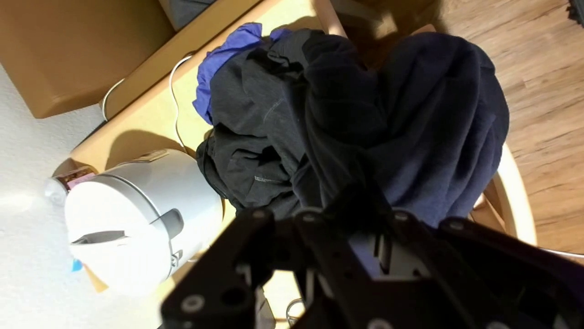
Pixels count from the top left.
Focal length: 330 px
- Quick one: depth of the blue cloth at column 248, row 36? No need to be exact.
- 64 cm
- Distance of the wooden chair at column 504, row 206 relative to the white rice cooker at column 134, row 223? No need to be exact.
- 63 cm
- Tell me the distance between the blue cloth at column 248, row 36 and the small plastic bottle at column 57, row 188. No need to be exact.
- 68 cm
